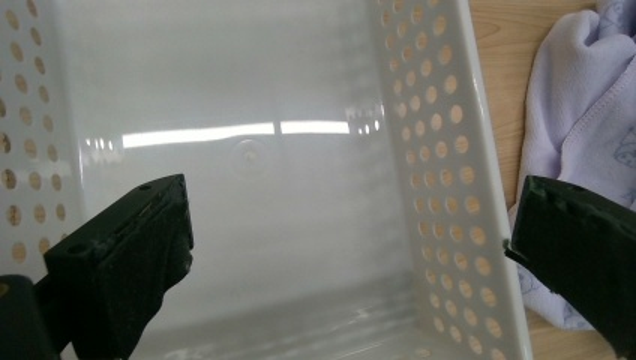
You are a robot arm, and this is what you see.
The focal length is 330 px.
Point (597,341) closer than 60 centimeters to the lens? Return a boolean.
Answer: True
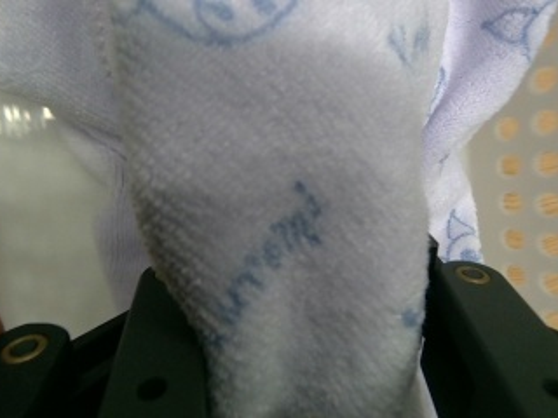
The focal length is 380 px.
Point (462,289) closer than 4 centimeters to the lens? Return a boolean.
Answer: False
